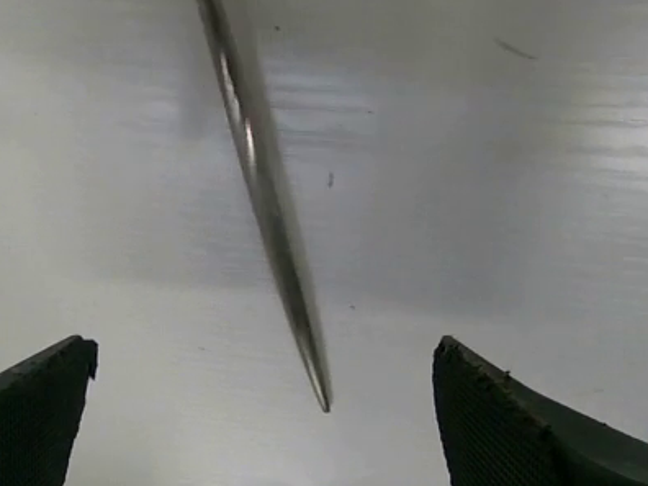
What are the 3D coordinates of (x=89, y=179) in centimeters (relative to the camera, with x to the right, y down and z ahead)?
(-6.8, -1.9, 18.4)

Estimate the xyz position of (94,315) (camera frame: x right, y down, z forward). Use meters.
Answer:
(-0.080, 0.025, 0.218)

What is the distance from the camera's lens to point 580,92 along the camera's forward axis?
0.525ft

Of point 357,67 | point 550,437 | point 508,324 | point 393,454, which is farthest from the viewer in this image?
point 393,454

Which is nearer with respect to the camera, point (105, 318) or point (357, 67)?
point (357, 67)

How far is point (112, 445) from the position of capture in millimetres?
265

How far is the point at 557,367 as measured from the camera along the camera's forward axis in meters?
0.218

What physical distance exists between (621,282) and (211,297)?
0.125 meters

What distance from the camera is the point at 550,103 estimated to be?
16.2cm

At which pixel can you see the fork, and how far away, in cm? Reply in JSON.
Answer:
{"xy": [249, 154], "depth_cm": 17.4}

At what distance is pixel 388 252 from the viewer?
19.3 cm

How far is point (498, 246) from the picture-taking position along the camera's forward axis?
7.45 inches

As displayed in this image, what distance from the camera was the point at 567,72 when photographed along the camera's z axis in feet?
0.515

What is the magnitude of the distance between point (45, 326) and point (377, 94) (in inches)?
5.69

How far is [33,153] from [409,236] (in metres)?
0.111

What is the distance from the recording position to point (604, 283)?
19.5cm

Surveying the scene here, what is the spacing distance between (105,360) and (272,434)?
72 millimetres
